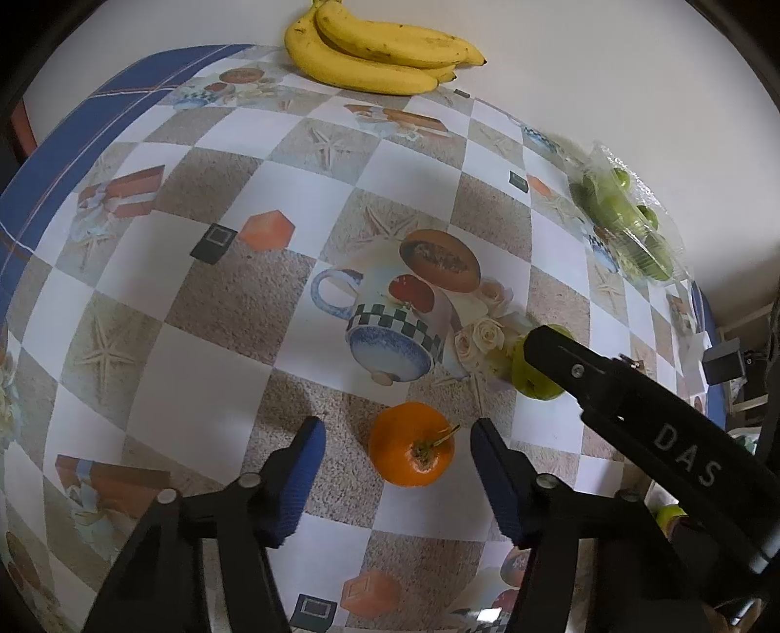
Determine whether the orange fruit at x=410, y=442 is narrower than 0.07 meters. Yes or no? yes
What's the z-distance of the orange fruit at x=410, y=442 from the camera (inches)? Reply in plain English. Looking through the camera, the orange fruit at x=410, y=442 is about 4.3 inches away.
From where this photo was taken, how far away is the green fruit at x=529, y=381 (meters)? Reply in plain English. The green fruit at x=529, y=381 sits 0.145 meters from the camera.
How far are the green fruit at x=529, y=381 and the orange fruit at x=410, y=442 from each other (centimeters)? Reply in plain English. The straight-line distance between the green fruit at x=529, y=381 and the orange fruit at x=410, y=442 is 7.6 centimeters.
